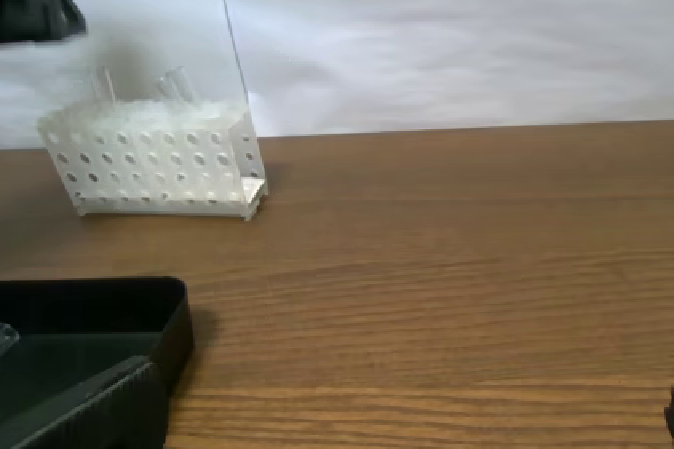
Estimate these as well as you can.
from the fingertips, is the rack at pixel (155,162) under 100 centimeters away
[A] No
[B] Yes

B

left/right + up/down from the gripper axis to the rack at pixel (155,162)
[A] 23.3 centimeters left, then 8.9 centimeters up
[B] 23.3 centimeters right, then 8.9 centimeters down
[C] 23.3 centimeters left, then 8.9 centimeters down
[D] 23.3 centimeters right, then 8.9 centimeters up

C

